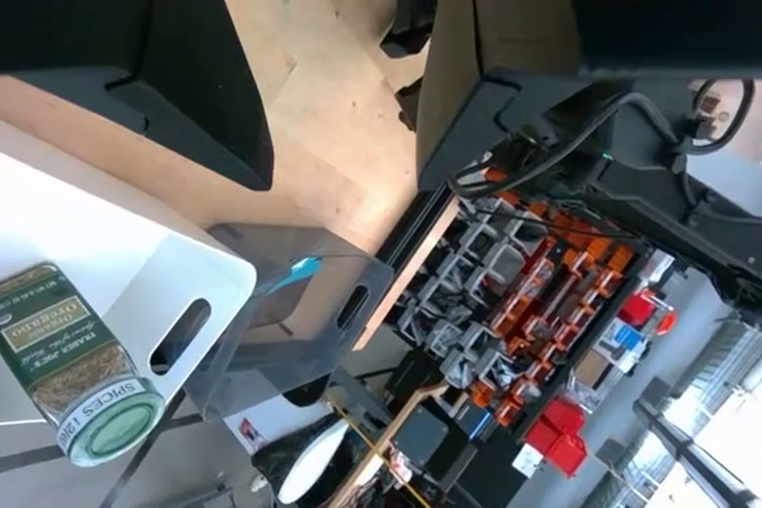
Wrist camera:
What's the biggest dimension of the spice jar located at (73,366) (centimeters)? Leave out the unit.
11.2
